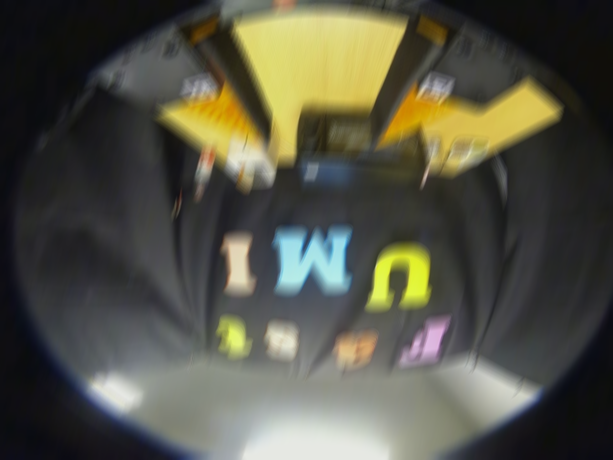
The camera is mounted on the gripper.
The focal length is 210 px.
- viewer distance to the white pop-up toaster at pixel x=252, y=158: 0.51 meters.
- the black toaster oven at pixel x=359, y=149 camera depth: 0.45 meters.
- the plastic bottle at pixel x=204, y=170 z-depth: 0.65 meters.
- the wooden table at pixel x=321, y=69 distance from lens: 0.31 meters.
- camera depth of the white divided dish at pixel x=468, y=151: 0.57 meters.
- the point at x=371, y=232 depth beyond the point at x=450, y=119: 0.50 meters.
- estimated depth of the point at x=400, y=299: 0.92 meters.
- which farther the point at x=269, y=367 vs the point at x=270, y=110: The point at x=269, y=367.
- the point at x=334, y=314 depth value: 0.97 meters.
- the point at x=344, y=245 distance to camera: 0.94 meters.
